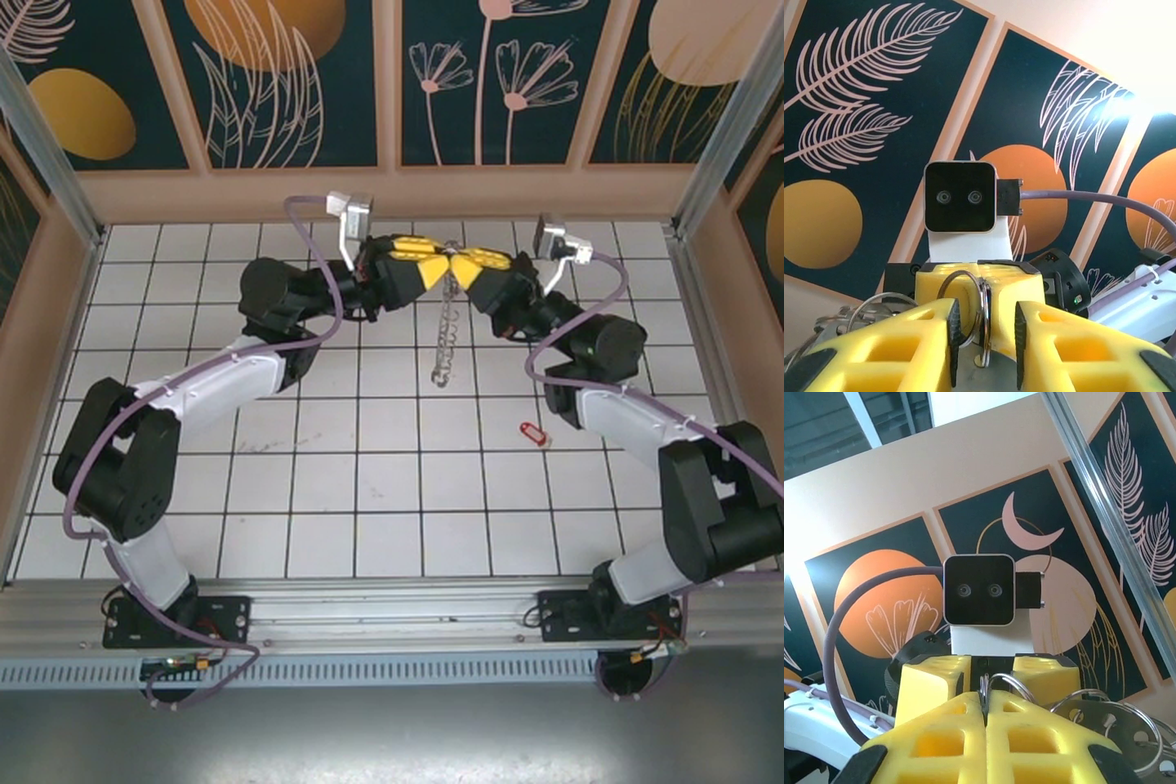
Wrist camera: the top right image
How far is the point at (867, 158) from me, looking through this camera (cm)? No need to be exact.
62 cm from the camera.
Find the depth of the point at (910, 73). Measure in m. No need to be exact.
Its depth is about 0.61 m.
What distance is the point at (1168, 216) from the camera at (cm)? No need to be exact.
About 71 cm from the camera.
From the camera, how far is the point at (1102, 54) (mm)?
Its depth is about 649 mm.
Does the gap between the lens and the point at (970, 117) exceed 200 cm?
No.
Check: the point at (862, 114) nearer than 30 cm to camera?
No.
